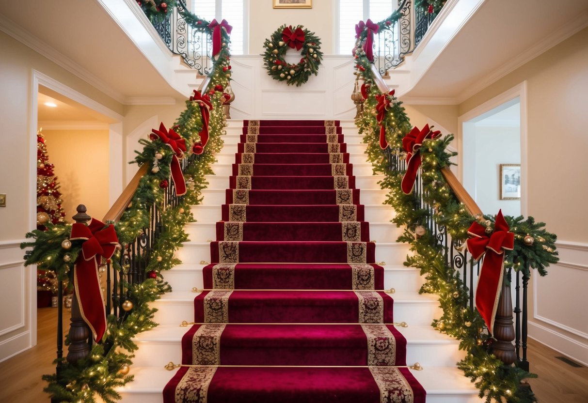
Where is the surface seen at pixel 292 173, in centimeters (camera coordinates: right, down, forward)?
(-2, -35, 436)

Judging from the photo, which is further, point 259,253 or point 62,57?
point 62,57

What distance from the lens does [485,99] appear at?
5.08 metres

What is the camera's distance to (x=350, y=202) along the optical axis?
3.78m

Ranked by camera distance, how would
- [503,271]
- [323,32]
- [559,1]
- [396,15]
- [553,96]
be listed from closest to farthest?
[503,271]
[559,1]
[553,96]
[396,15]
[323,32]

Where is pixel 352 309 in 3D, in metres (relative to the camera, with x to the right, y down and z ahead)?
(0.43, 0.79, 2.53)

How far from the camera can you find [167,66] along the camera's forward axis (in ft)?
17.7

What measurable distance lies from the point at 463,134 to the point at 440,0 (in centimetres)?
214

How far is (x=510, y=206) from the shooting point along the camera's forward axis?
24.3ft

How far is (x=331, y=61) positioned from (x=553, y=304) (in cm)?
583

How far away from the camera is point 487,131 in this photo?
7445mm

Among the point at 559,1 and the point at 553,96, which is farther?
the point at 553,96

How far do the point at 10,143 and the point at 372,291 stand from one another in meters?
3.74

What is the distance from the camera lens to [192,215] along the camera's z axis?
3443 mm

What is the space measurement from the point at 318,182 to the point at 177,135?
1.77 m

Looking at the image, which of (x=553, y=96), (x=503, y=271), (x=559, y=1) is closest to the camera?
(x=503, y=271)

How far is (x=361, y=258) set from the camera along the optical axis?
306 centimetres

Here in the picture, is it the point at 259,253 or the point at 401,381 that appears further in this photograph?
the point at 259,253

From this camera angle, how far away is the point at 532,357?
10.4 ft

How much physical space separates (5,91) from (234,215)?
252 centimetres

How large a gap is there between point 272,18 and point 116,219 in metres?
6.88

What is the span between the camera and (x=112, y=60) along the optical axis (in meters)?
4.45

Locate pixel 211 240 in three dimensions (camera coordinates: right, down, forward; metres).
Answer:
(-0.79, 0.38, 3.30)
